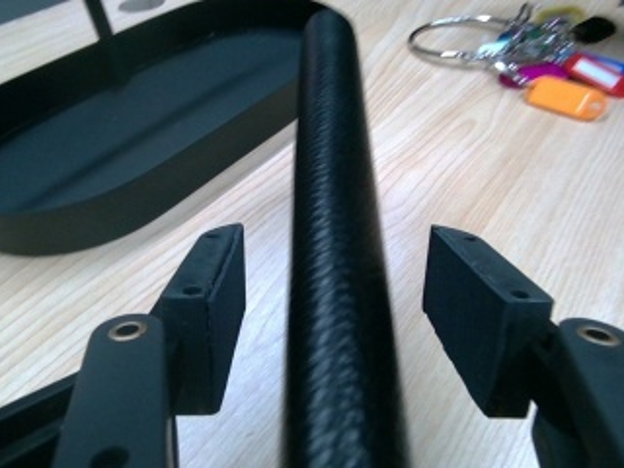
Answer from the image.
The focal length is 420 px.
Let me check the distance from point (562, 18) to point (285, 252). Use millimetres.
=> 316 millimetres
What's the distance from my viewpoint to point (285, 252)? Use millimetres.
=> 206 millimetres
Point (461, 22): more than 300 millimetres from the lens or not?
=> yes
For this image, is point (562, 18) less than 700 millimetres away from the camera?
=> yes
Depth estimate for point (478, 379), please. Use millimetres.
=> 81 millimetres
Order point (447, 287) and point (170, 110) by distance to the camera: which is closest?
=> point (447, 287)
Distance of point (229, 412) from the lens? Use millimetres.
=> 155 millimetres
